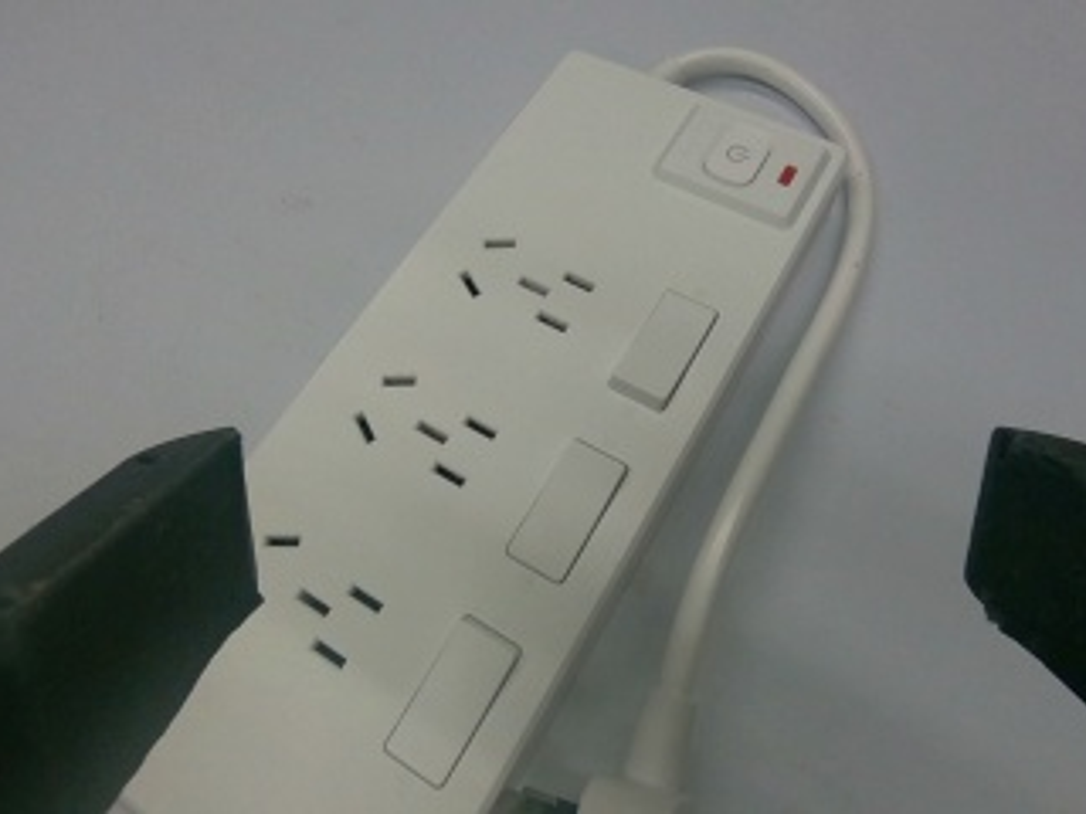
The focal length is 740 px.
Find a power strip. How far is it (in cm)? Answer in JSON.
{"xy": [466, 462], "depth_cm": 16.2}
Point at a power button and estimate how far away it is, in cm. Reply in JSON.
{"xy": [738, 157], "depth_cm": 18.7}
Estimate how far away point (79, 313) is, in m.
0.218
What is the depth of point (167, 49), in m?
0.264
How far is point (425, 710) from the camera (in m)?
0.142
